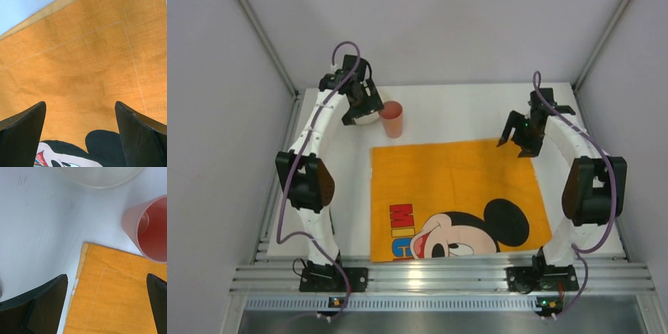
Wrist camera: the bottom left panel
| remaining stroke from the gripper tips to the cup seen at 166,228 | 11.3 centimetres |
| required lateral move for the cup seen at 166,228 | Right |
